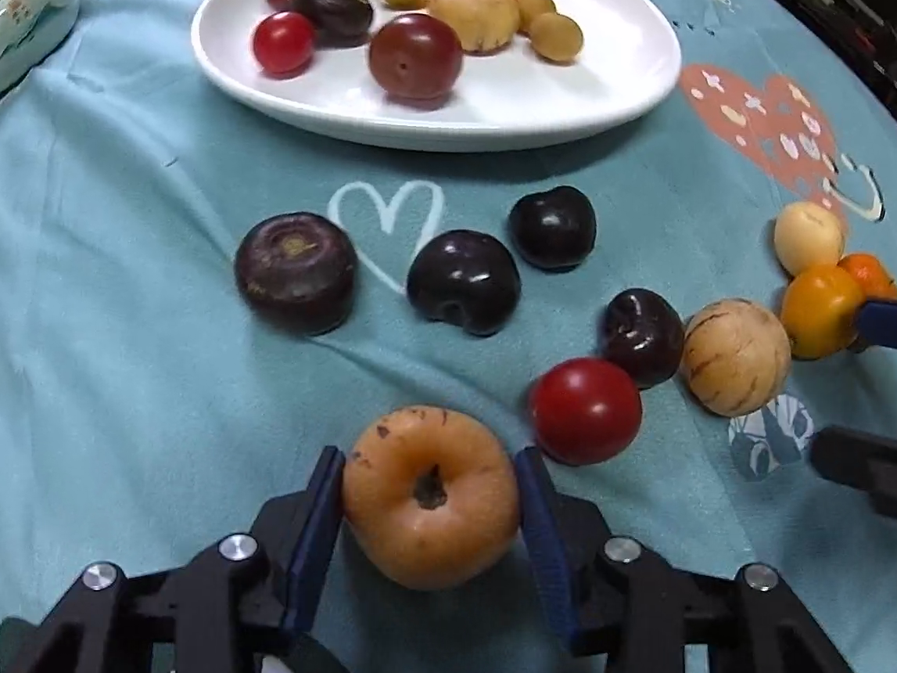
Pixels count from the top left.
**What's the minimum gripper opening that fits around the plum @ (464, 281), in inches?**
approx. 1.4 inches

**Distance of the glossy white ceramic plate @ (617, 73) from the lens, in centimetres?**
approx. 21.0 centimetres

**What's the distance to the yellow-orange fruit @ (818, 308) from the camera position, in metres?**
approx. 0.142 metres

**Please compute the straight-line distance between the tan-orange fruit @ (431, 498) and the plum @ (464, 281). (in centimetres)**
approx. 6.4 centimetres

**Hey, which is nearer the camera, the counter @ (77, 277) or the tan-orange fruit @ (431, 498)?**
the tan-orange fruit

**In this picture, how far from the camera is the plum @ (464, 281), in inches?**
approx. 5.6 inches

